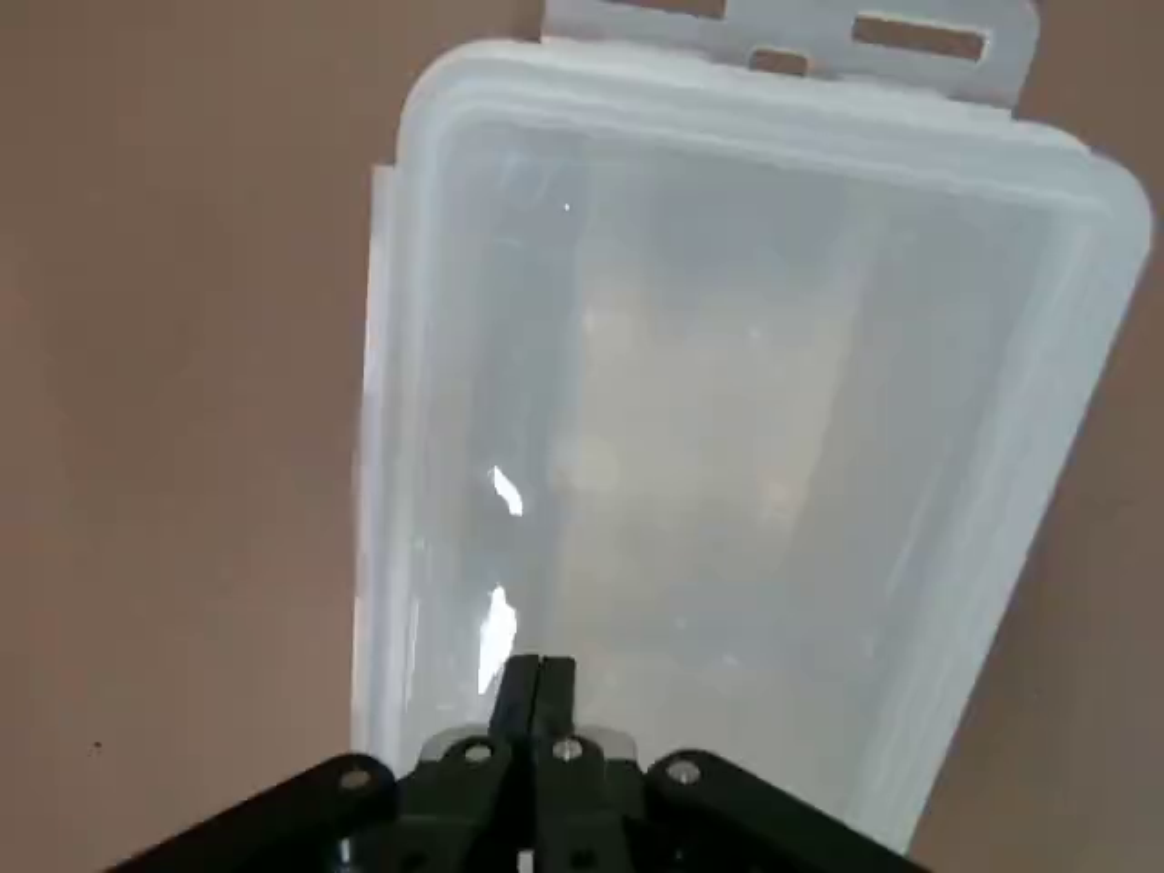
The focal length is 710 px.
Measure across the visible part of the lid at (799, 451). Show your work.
Actual span ≈ 16.7 cm
Edges: (365, 380), (1049, 492)
Span in the image = √((1049 - 365)² + (492 - 380)²) = 693 px
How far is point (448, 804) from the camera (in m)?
0.10
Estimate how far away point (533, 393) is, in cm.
26.2
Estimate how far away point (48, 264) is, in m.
0.27
